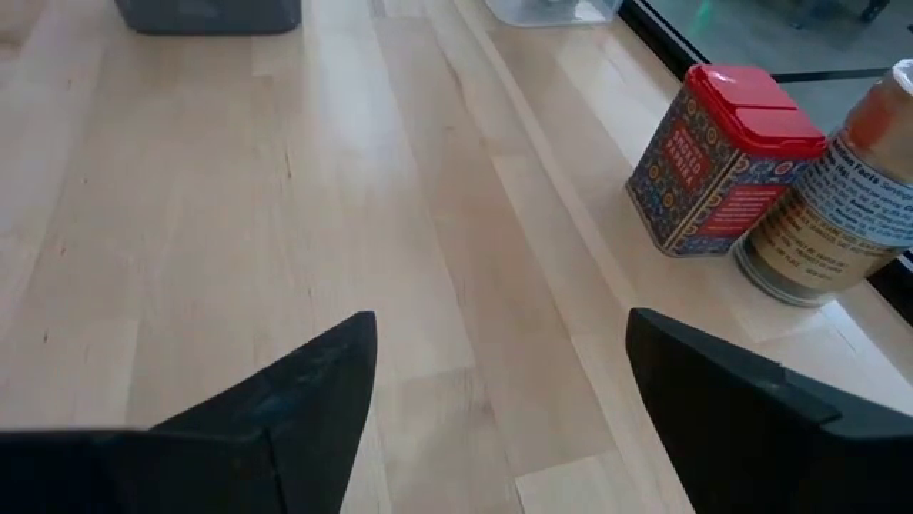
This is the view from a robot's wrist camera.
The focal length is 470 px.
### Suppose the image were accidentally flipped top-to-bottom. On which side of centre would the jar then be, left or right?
right

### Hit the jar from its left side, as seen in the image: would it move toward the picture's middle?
no

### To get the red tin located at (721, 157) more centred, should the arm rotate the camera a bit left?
no

